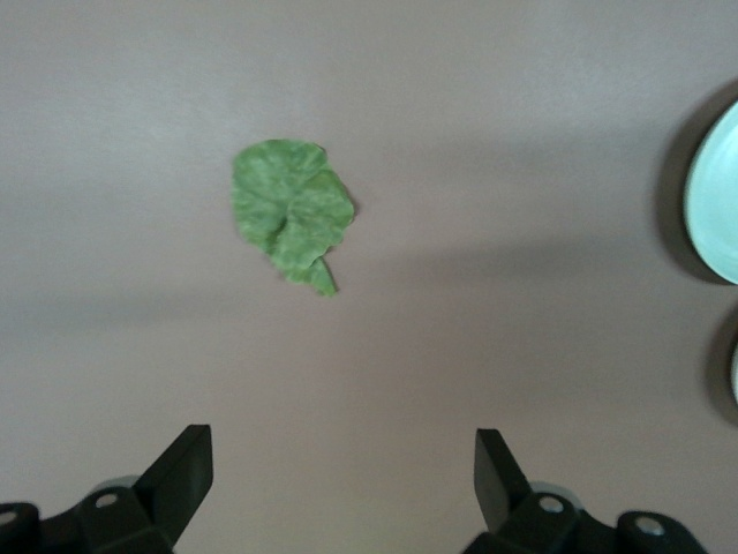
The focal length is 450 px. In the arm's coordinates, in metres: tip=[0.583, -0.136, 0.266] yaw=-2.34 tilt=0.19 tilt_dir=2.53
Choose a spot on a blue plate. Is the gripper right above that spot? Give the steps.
Blue plate: at (710, 195)
Spot straight below the gripper: (352, 271)
Offset right in the picture ≈ 0.331 m
Offset up in the picture ≈ 0.064 m
Picture right, in the arm's axes = (cos(yaw), sin(yaw)) = (cos(-2.34), sin(-2.34)) = (-0.696, -0.718)
Picture up, in the arm's axes = (-sin(yaw), cos(yaw)) = (0.718, -0.696)
Move = offset right × picture right + offset up × picture up = 0.331 × (-0.696, -0.718) + 0.064 × (0.718, -0.696) = (-0.184, -0.282) m
Target = tip + move = (0.583, -0.136) + (-0.184, -0.282) = (0.399, -0.418) m
Distance to move = √((-0.184)² + (-0.282)²) = 0.337 m
Lined up (within 0.02 m)? 0.337 ≥ 0.02, so no
